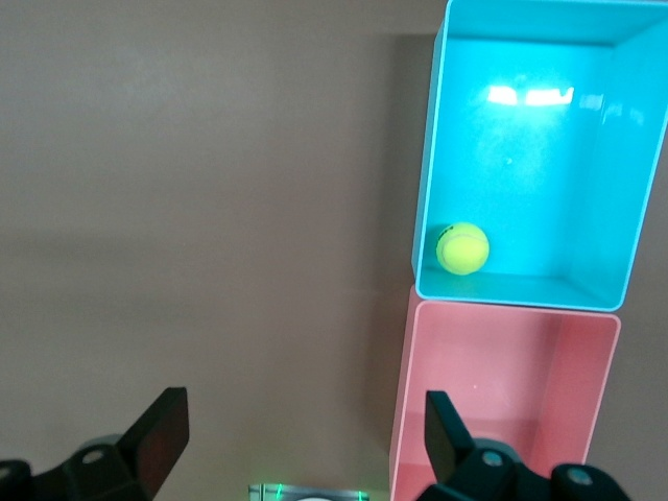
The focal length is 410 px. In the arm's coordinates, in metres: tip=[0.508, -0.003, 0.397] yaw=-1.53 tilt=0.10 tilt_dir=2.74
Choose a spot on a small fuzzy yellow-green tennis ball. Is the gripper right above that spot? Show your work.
Small fuzzy yellow-green tennis ball: at (462, 247)
Spot straight below the gripper: (338, 235)
Gap right in the image: about 0.156 m
Gap up in the image: about -0.006 m
Image right, in the arm's axes = (cos(yaw), sin(yaw)) = (cos(-1.53), sin(-1.53)) = (0.041, -0.999)
Image up, in the arm's axes = (-sin(yaw), cos(yaw)) = (0.999, 0.041)
Move = gap right * image right + gap up * image up = 0.156 * (0.041, -0.999) + (-0.006) * (0.999, 0.041) = (0.000, -0.156) m
Goal = tip + move = (0.508, -0.003) + (0.000, -0.156) = (0.508, -0.159) m
Distance to move = sqrt(0.000^2 + (-0.156)^2) = 0.156 m
Lined up (within 0.02 m)? 0.156 >= 0.02, so no
